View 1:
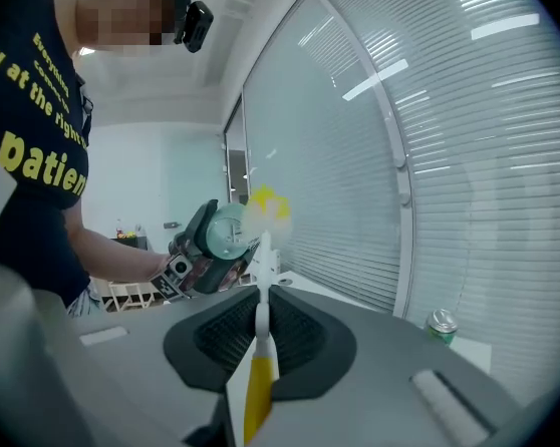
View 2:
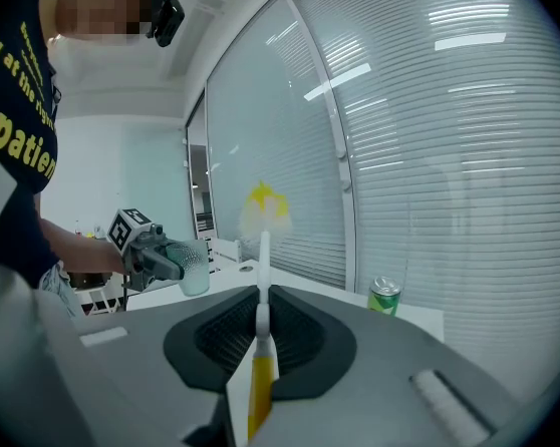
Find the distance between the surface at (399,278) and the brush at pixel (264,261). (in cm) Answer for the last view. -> 49.0 cm
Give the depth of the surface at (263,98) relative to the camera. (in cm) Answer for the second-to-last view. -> 89.3 cm
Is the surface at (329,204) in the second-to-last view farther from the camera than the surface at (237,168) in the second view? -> no
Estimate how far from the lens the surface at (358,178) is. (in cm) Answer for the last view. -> 42.4 cm
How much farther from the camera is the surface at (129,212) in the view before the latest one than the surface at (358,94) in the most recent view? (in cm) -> 108.0 cm
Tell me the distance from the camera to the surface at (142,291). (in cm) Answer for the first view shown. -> 153.5 cm
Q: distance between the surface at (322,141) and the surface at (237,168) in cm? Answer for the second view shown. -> 58.2 cm
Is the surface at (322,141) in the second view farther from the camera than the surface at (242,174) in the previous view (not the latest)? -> no
